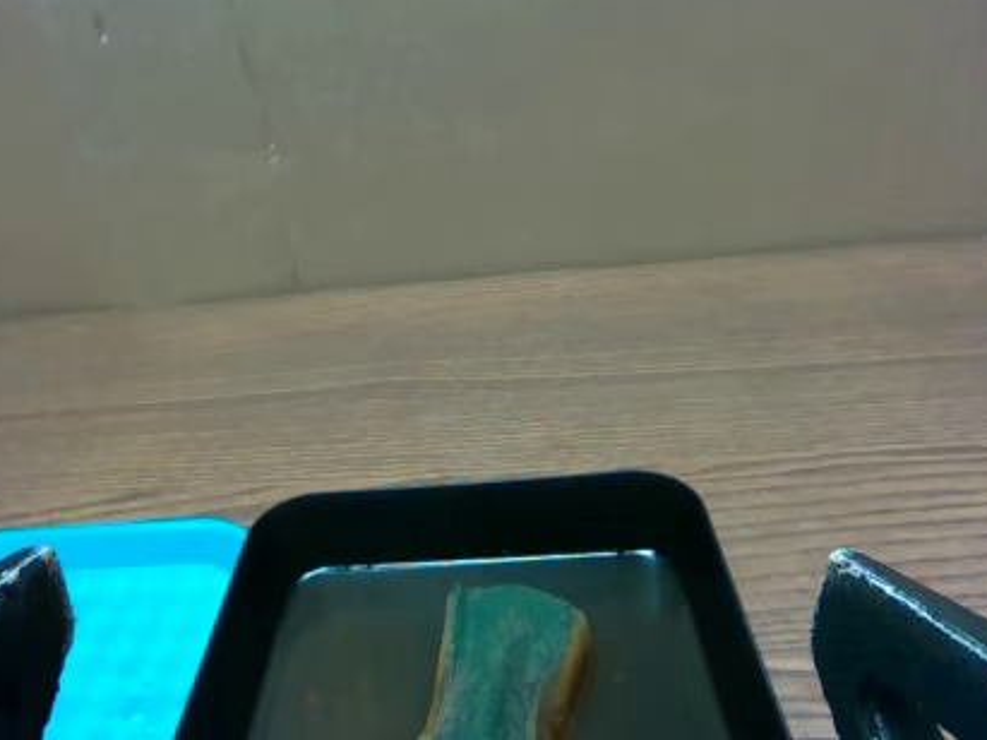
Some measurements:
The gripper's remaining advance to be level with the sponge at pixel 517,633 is 0.14 metres.
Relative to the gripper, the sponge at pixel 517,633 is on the right.
